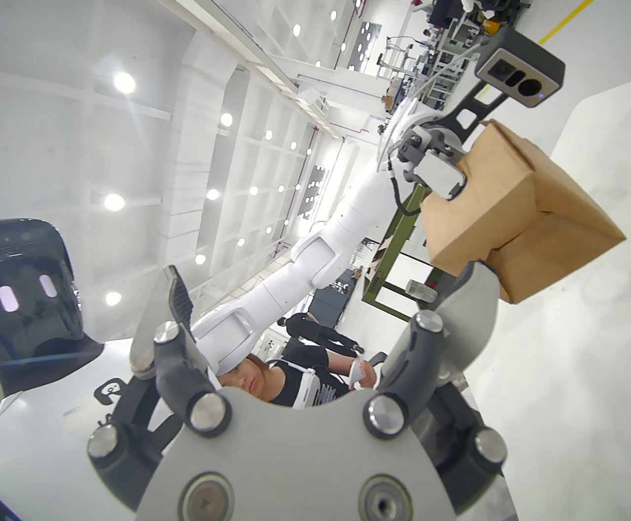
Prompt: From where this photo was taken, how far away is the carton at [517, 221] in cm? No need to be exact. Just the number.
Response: 13

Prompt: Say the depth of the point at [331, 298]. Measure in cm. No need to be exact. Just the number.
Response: 435

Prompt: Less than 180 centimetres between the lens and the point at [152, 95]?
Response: no

